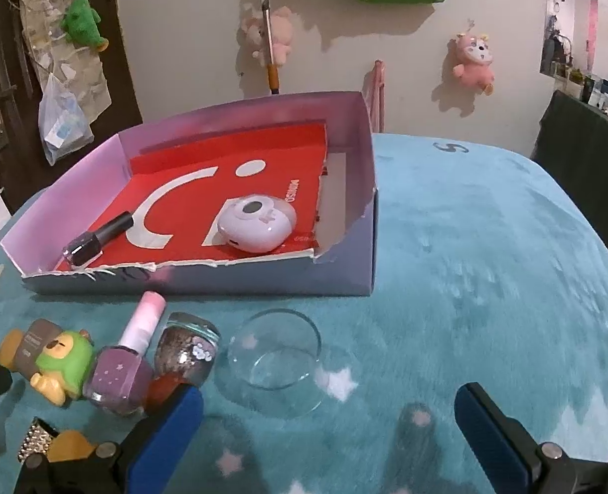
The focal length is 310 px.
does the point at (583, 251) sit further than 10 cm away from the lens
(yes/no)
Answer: Yes
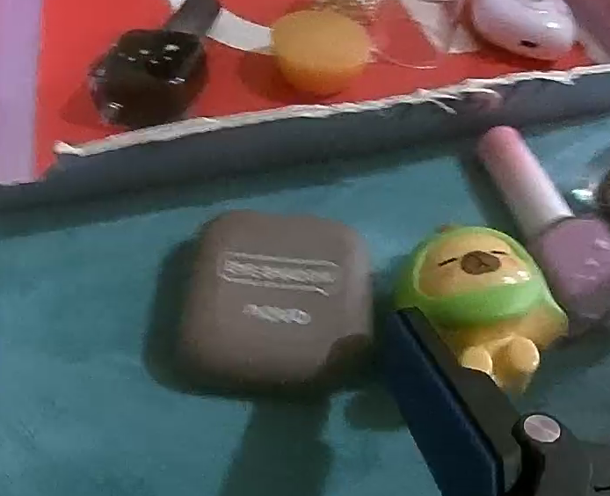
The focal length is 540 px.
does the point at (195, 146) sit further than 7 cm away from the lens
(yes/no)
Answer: Yes
